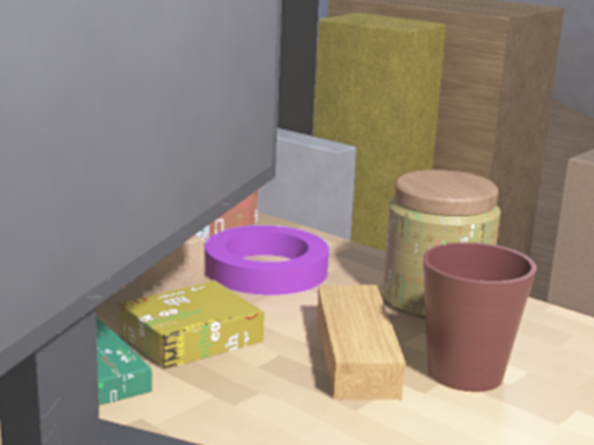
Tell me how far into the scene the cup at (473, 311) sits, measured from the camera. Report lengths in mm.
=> about 687 mm
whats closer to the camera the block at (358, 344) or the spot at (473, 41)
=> the block at (358, 344)
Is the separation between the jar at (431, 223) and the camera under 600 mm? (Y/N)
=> N
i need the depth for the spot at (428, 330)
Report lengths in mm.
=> about 723 mm
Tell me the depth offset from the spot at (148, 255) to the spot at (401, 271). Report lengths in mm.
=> about 286 mm
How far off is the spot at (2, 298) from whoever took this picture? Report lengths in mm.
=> about 412 mm
